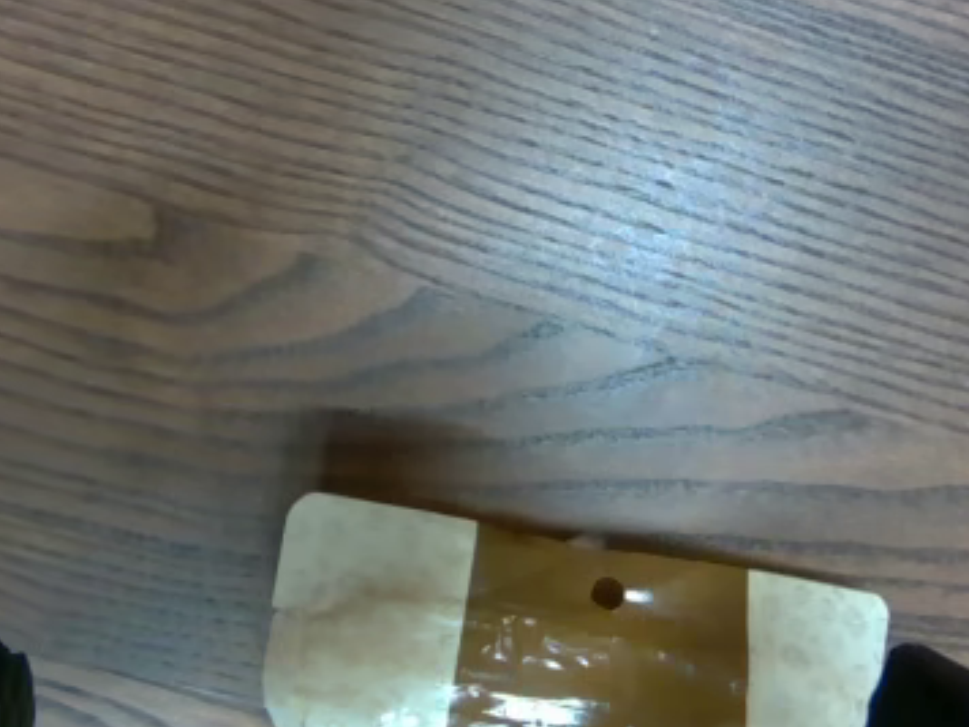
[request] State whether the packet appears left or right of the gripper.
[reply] right
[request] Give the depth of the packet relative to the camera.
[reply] around 0.196 meters
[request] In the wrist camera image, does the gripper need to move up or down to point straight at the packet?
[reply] down
